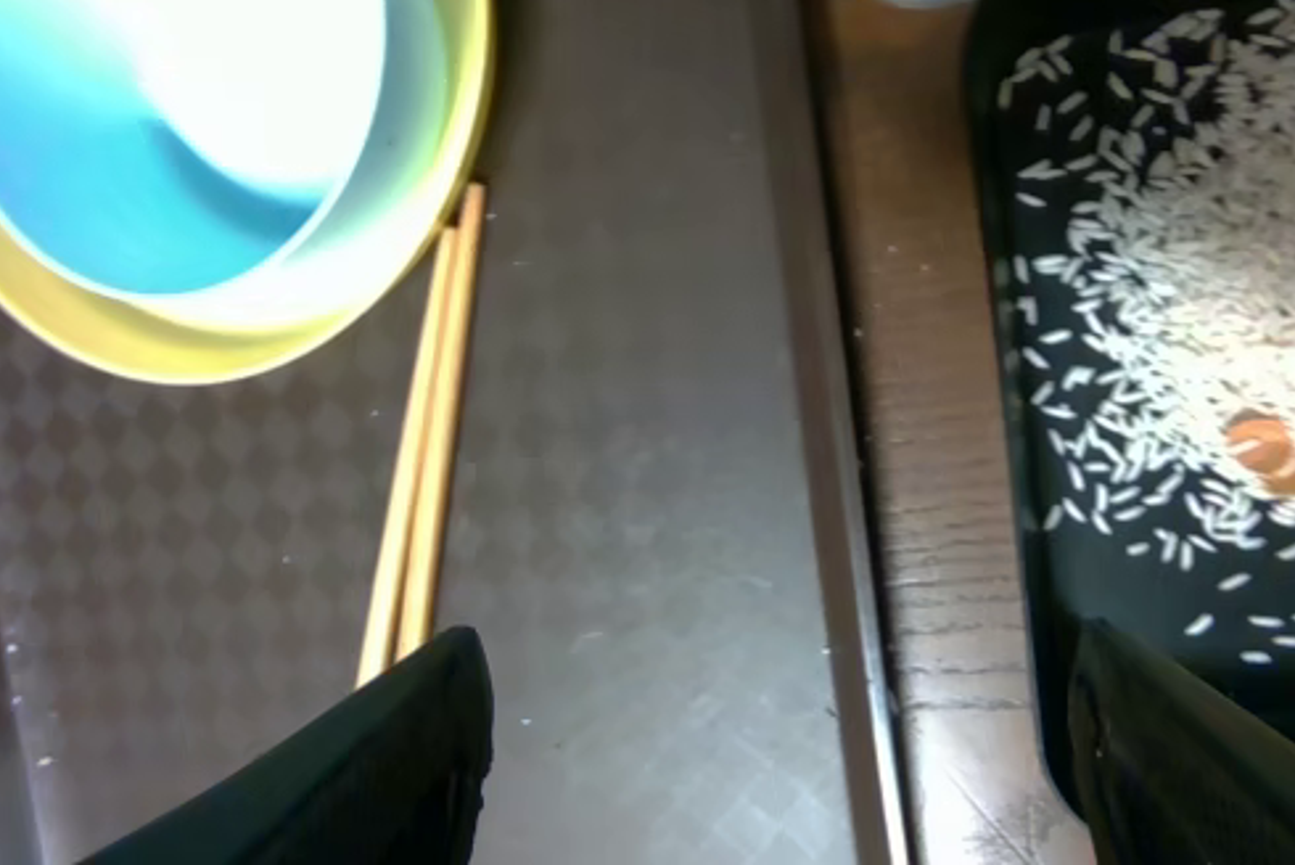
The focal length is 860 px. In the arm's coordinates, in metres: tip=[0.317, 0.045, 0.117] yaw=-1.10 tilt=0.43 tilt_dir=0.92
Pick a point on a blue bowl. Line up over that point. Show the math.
Blue bowl: at (117, 194)
Spot straight below the gripper: (861, 500)
Error right in the image ≈ -0.197 m
Error up in the image ≈ 0.078 m
Image right, in the arm's axes = (cos(yaw), sin(yaw)) = (cos(-1.10), sin(-1.10)) = (0.454, -0.891)
Image up, in the arm's axes = (-sin(yaw), cos(yaw)) = (0.891, 0.454)
Move = error right × image right + error up × image up = -0.197 × (0.454, -0.891) + 0.078 × (0.891, 0.454) = (-0.020, 0.211) m
Goal = tip + move = (0.317, 0.045) + (-0.020, 0.211) = (0.297, 0.256) m
Length of the move = √((-0.020)² + 0.211²) = 0.212 m
Lined up to begin with (within 0.02 m)? 0.212 ≥ 0.02, so no
